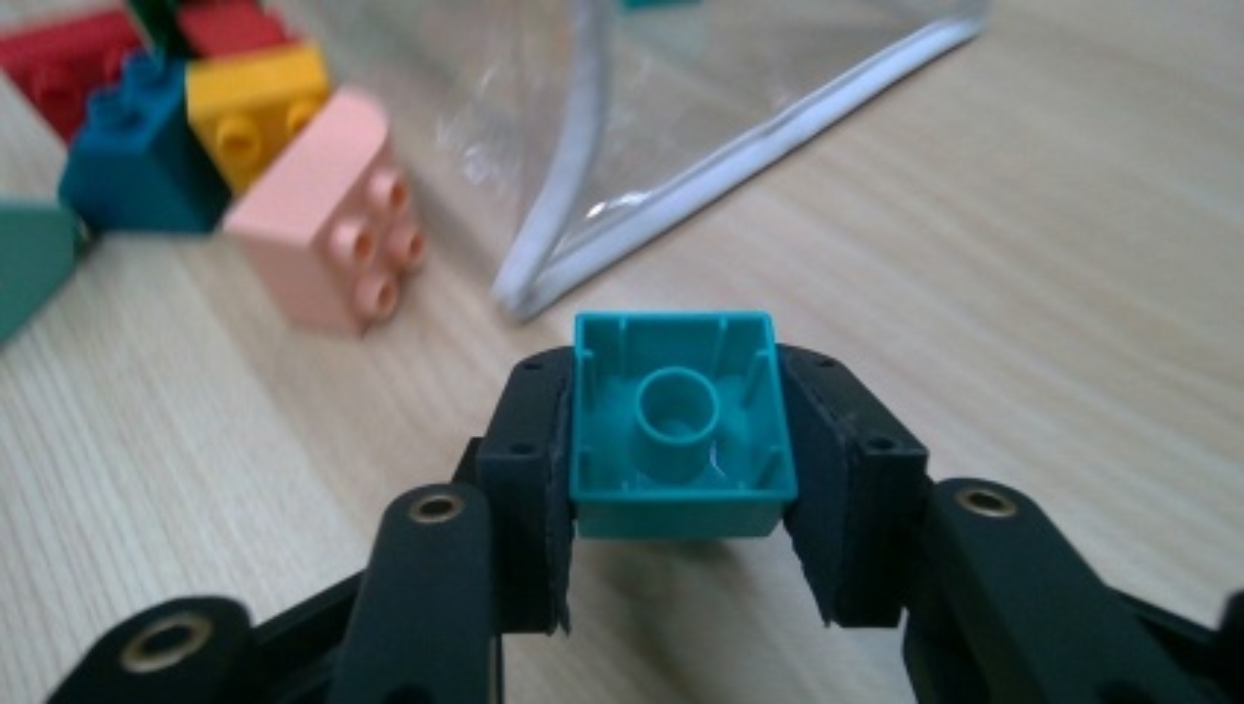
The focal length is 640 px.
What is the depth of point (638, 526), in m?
0.088
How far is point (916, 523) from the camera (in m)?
0.072
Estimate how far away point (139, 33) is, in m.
0.165
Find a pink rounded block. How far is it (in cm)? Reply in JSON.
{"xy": [321, 224], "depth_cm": 12.5}
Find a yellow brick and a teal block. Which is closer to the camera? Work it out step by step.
Yellow brick: at (256, 95), depth: about 14.9 cm
Teal block: at (661, 359), depth: about 10.0 cm
Compare the depths: 10.0 < 14.9
Answer: teal block
